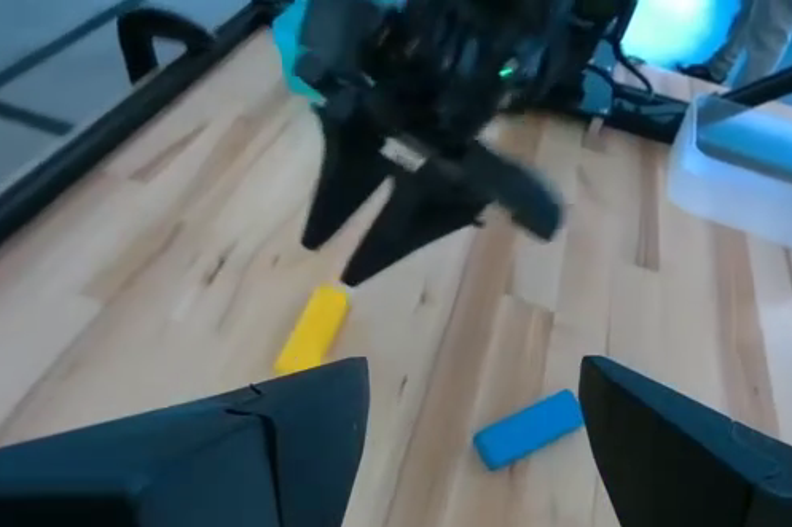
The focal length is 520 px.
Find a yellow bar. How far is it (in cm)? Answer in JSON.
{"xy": [311, 328], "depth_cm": 35.1}
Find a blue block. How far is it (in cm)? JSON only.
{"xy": [529, 430], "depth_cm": 33.1}
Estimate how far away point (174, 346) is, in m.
0.34
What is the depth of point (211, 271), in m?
0.39
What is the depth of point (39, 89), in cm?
176.5
